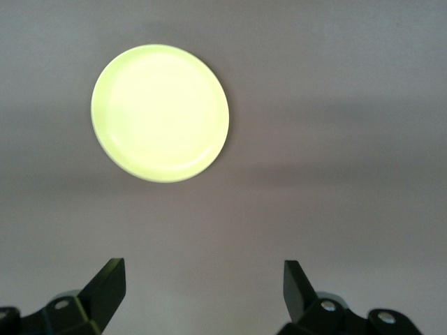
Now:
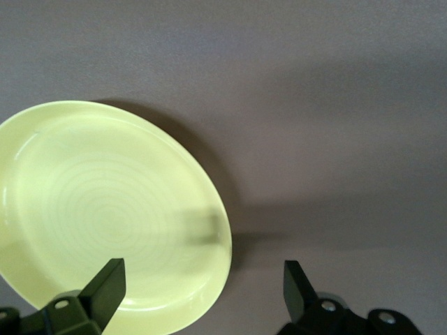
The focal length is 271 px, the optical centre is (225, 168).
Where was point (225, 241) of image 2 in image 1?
[223, 128]
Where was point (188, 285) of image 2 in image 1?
[198, 154]
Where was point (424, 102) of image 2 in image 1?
[315, 76]
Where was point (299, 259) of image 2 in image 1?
[255, 145]
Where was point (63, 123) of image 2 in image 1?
[152, 57]
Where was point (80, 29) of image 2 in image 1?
[172, 13]
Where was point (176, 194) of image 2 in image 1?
[202, 102]
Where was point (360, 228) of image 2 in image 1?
[284, 131]
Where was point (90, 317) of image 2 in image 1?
on the gripper
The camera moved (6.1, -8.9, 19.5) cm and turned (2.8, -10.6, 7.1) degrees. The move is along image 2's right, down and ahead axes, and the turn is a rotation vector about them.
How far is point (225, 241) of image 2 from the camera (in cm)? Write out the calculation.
In image 1: (223, 128)
Lens distortion: small
Corrected for the turn = (223, 128) rotated by (-2.8, 10.6, -7.1) degrees = (269, 138)
Shift in y = 138 - 241 = -103 px
Pixels from centre = 138 - 168 = -30 px
Depth = (focal length * move down - pixels from centre * move ahead) / shift = (271 * (-8.9) - (-30) * 19.5) / (-103) = (-2411.9 - (-585)) / (-103) = -1826.9 / (-103) = 17.7 cm
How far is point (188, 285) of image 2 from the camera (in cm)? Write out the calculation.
In image 1: (198, 154)
Lens distortion: small
Corrected for the turn = (198, 154) rotated by (-2.8, 10.6, -7.1) degrees = (247, 168)
Shift in y = 168 - 285 = -117 px
Pixels from centre = 168 - 168 = 0 px
Depth = (focal length * move down - pixels from centre * move ahead) / shift = (271 * (-8.9) - 0 * 19.5) / (-117) = (-2411.9 - 0) / (-117) = -2411.9 / (-117) = 20.6 cm
